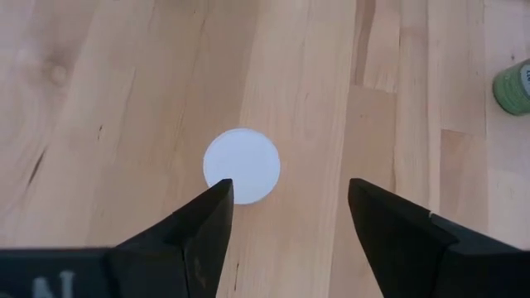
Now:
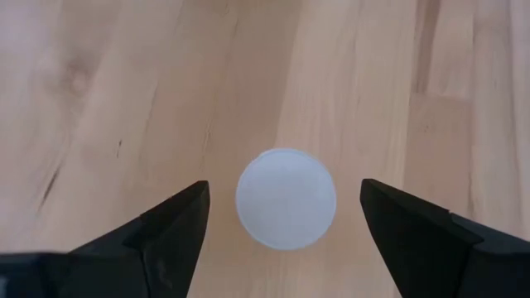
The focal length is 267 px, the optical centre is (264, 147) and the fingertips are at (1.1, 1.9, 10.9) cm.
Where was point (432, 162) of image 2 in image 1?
[365, 144]
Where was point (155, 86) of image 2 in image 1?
[131, 78]
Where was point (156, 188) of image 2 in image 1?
[134, 168]
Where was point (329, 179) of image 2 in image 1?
[275, 152]
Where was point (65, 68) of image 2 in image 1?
[43, 61]
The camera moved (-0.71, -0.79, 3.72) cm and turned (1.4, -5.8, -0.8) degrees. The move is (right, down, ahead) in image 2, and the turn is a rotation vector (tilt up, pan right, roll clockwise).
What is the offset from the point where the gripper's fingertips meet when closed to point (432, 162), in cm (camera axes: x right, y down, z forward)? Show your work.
Same point in image 1: (365, 144)
Lens distortion: small
Without the rotation = (365, 144) rotated by (-1.4, 5.8, 0.8) degrees = (397, 152)
Shift in x = 397 − 432 = -35 px
Pixels from centre = 397 − 264 = 133 px
Depth = (focal length × move right − pixels from centre × move ahead) / shift = (267 × (-0.71) − 133 × 3.72) / (-35) = (-189.57 − 494.76) / (-35) = -684.33 / (-35) = 19.6 cm
Right of the camera ≈ 12.5 cm
Down from the camera ≈ 1.1 cm
From the fingertips = (right, down, depth) − fingertips = (12.5, 1.1, 19.6) − (1.1, 1.9, 10.9) = (11.4, -0.8, 8.7) cm
Would the fingertips close on that exact spot? no
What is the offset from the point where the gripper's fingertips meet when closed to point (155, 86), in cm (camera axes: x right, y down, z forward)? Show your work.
Same point in image 1: (131, 78)
Lens distortion: small, but the shift is too small to rely on once the turn is undone
Estimated depth ≈ 19.8 cm
Right of the camera = (x − centre x) × depth / focal length = (155 − 264) × 19.8 / 267 = -8.1 cm
Down from the camera = (y − centre y) × depth / focal length = (86 − 147) × 19.8 / 267 = -4.5 cm
From the fingertips = (right, down, depth) − fingertips = (-8.1, -4.5, 19.8) − (1.1, 1.9, 10.9) = (-9.2, -6.4, 8.9) cm
Would the fingertips close on that exact spot? no
